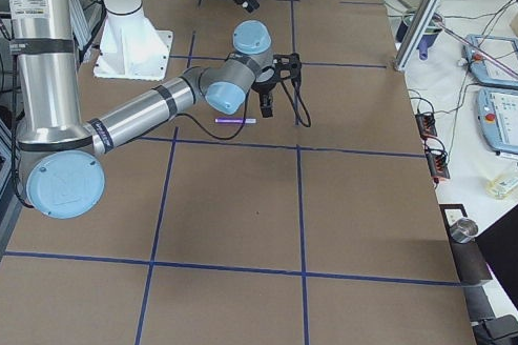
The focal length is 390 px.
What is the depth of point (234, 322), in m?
0.938
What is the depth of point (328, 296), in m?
0.977
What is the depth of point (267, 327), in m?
0.933
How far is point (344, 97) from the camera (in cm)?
136.2
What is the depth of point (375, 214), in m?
1.109
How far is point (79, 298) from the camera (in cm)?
97.3
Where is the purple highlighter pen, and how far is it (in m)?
(228, 121), 1.292 m
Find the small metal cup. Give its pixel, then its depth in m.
(463, 230), 1.086 m
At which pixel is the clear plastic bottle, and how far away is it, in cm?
(501, 185), 120.8 cm
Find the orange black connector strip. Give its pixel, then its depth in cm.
(438, 161), 128.1 cm
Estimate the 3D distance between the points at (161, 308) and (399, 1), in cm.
173.7
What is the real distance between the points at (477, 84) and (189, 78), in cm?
126.5
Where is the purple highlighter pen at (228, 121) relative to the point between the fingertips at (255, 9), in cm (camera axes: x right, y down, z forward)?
-9.5, 39.1, -5.4
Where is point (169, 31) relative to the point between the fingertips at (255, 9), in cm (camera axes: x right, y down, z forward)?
-32.9, 0.6, 21.0
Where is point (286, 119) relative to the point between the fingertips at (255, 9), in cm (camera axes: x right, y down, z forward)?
10.0, 38.2, -3.7
